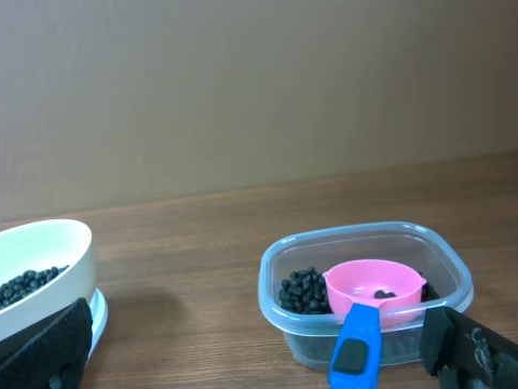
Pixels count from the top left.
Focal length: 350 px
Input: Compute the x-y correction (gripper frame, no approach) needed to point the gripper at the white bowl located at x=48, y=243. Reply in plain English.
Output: Move 24.0 centimetres to the left and 14.0 centimetres down.
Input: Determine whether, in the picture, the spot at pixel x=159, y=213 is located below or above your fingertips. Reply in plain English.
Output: In the picture, the spot at pixel x=159, y=213 is above the fingertips.
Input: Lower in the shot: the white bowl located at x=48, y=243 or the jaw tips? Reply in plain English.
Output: In the shot, the jaw tips appear lower than the white bowl located at x=48, y=243.
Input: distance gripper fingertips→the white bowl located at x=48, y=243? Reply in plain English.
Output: The white bowl is 37.8 centimetres away.
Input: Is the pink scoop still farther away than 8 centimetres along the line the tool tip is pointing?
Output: Yes
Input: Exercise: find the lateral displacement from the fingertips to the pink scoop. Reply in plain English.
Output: Close to 8.5 centimetres to the right.
